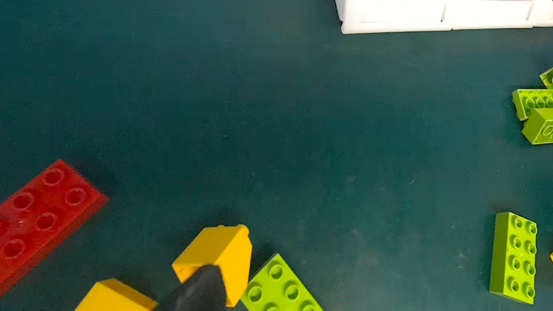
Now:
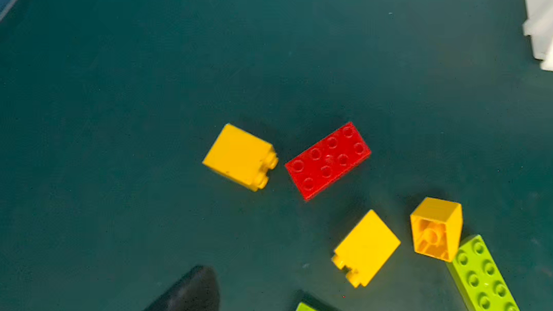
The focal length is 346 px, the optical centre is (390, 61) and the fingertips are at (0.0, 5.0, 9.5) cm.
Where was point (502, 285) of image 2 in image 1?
[311, 305]
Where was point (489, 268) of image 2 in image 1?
[292, 290]
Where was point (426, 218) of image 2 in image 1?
[190, 263]
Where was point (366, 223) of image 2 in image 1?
[90, 303]
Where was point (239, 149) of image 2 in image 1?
out of view
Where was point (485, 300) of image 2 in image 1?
out of view
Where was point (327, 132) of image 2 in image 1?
[17, 186]
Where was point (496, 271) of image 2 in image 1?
[302, 290]
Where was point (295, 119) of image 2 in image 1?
out of view
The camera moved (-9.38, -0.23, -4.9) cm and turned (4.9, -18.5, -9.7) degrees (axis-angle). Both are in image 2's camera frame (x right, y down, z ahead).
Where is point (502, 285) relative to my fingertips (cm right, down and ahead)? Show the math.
Same point in image 1: (311, 305)
Lens distortion: small
Without the rotation = (311, 305) rotated by (-4.9, 18.5, 9.7) degrees = (379, 333)
Shift in x = 379 − 502 = -123 px
Pixels from centre = 379 − 390 = -11 px
Depth = (focal length × move right − pixels from centre × move ahead) ÷ shift = (346 × (-9.38) − (-11) × (-4.9)) ÷ (-123) = (-3245.48 − 53.9) ÷ (-123) = -3299.38 ÷ (-123) = 26.8 cm
Right of the camera ≈ 8.7 cm
Down from the camera ≈ 16.2 cm
From the fingertips = (right, down, depth) − fingertips = (8.7, 16.2, 26.8) − (0.0, 5.0, 9.5) = (8.7, 11.2, 17.3) cm
Between the fingers? no
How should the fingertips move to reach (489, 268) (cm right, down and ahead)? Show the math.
Same point in image 1: (292, 290)
Lens distortion: small
Without the rotation = (292, 290) rotated by (-4.9, 18.5, 9.7) degrees = (364, 310)
Shift in x = 364 − 489 = -125 px
Pixels from centre = 364 − 390 = -26 px
Depth = (focal length × move right − pixels from centre × move ahead) ÷ shift = (346 × (-9.38) − (-26) × (-4.9)) ÷ (-125) = (-3245.48 − 127.4) ÷ (-125) = -3372.88 ÷ (-125) = 27.0 cm
Right of the camera ≈ 7.8 cm
Down from the camera ≈ 15.1 cm
From the fingertips = (right, down, depth) − fingertips = (7.8, 15.1, 27.0) − (0.0, 5.0, 9.5) = (7.8, 10.1, 17.5) cm
Between the fingers? no
